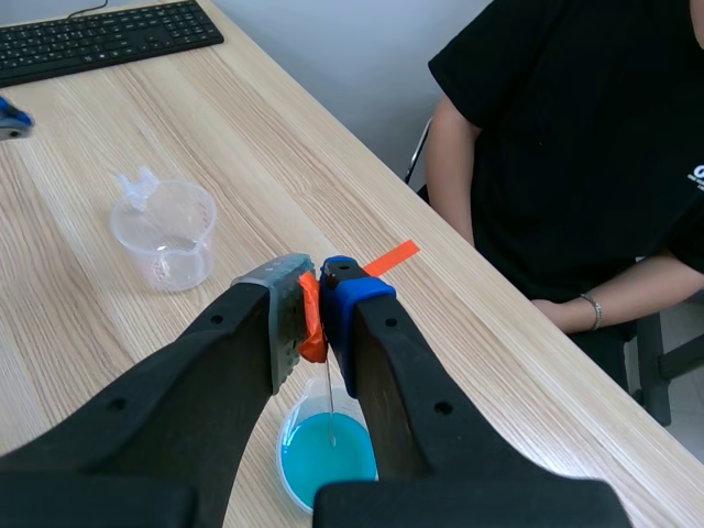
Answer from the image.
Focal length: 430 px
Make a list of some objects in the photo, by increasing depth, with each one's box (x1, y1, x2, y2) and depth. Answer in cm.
cup with blue liquid: [276, 378, 377, 514]; 37.6 cm
clear plastic cup: [110, 168, 217, 292]; 47.4 cm
orange tape strip: [363, 240, 419, 276]; 53.6 cm
black keyboard: [0, 0, 223, 88]; 60.6 cm
black chair: [405, 120, 704, 427]; 121.7 cm

